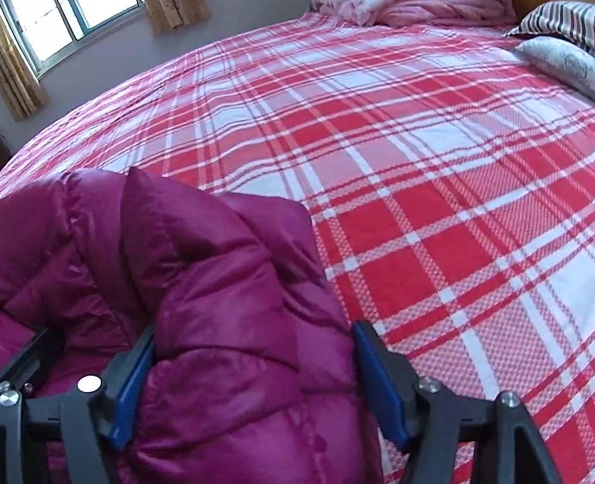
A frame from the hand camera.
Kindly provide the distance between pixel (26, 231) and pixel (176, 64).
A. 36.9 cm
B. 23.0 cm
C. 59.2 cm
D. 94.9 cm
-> D. 94.9 cm
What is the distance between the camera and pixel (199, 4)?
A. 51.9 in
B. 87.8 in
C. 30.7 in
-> A. 51.9 in
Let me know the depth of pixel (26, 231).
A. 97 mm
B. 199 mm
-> A. 97 mm
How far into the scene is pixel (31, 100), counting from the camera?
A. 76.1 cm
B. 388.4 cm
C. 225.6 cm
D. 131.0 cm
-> D. 131.0 cm
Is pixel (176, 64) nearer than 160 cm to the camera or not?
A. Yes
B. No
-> A. Yes
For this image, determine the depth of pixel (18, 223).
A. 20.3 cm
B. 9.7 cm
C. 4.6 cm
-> B. 9.7 cm
